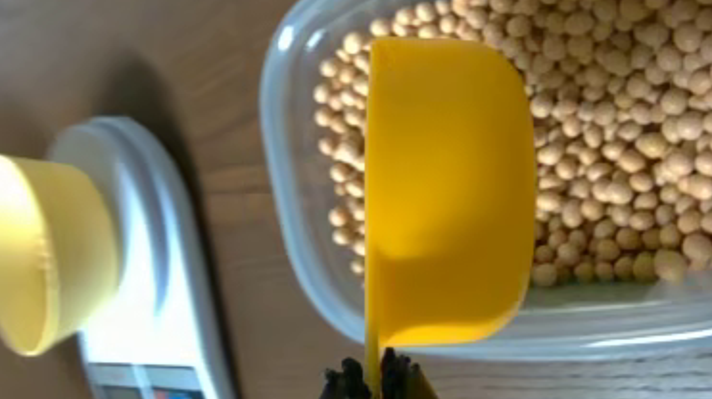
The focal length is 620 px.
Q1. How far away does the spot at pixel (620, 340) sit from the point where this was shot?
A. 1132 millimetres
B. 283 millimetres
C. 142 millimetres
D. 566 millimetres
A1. C

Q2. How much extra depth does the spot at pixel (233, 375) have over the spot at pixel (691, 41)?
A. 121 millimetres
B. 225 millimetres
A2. B

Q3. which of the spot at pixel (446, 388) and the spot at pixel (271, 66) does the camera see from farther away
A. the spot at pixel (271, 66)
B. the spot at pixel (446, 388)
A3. B

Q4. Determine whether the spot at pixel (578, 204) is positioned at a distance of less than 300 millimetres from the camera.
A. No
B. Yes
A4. B

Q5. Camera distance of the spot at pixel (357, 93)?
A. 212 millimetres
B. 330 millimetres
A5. A

